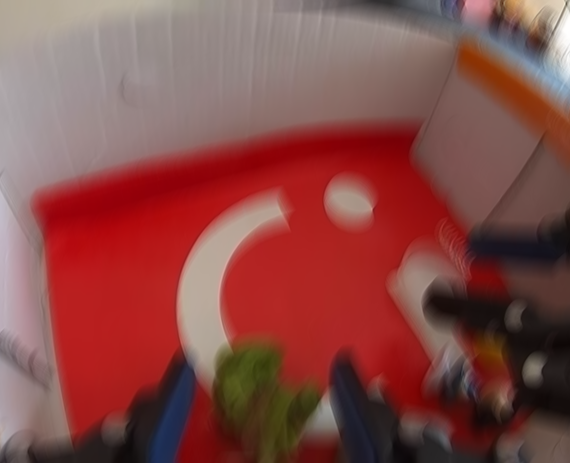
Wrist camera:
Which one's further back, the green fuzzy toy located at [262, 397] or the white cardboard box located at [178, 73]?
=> the white cardboard box
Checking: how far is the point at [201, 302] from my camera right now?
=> 6.0 inches
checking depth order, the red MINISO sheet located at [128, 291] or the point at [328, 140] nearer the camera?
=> the red MINISO sheet located at [128, 291]
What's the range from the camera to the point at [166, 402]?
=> 3.2 inches
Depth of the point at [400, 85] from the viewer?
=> 7.9 inches
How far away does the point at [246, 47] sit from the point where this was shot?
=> 5.9 inches
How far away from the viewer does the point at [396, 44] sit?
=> 6.9 inches
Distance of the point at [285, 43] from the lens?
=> 6.1 inches
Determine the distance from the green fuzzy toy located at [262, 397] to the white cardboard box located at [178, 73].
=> 5.6 inches
